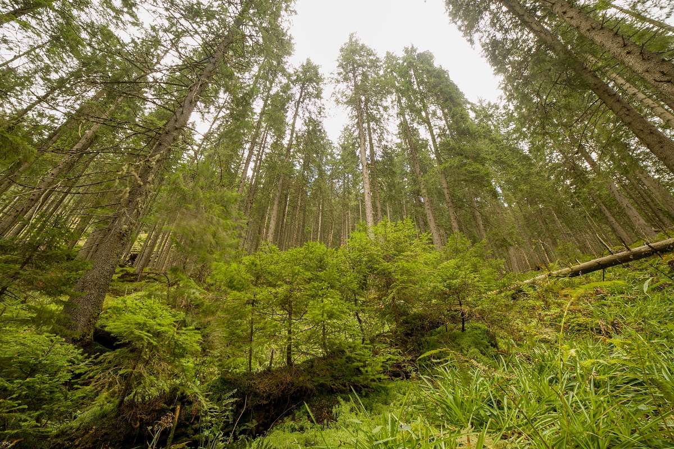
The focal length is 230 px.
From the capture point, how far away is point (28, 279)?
326cm

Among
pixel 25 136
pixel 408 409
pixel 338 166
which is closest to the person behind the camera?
pixel 408 409

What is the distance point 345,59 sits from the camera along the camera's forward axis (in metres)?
16.6

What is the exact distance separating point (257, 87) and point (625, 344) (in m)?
12.8

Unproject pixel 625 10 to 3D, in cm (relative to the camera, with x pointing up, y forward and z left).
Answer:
(559, 601, -755)

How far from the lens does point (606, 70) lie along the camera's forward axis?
7.55 metres

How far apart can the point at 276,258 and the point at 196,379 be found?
2247mm

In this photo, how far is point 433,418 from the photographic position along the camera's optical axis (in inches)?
87.2

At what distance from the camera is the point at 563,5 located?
708cm

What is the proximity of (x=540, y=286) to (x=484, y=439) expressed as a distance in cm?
622

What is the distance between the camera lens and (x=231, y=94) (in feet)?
27.6

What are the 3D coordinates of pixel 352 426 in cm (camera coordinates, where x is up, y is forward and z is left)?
(-261, 296, -20)

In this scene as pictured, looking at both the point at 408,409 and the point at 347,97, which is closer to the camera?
the point at 408,409

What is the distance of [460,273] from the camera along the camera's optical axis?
175 inches

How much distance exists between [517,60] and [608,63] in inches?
138

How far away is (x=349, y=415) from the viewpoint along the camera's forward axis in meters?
3.26

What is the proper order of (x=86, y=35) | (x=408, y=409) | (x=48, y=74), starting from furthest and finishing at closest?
(x=48, y=74) → (x=86, y=35) → (x=408, y=409)

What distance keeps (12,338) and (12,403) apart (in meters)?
0.91

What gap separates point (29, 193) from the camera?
11.0 ft

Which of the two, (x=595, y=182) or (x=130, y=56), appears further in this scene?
(x=595, y=182)

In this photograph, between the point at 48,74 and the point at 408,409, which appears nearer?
the point at 408,409

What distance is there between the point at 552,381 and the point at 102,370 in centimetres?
579

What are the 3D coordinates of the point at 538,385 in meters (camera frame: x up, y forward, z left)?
(-1.48, 2.11, -1.85)
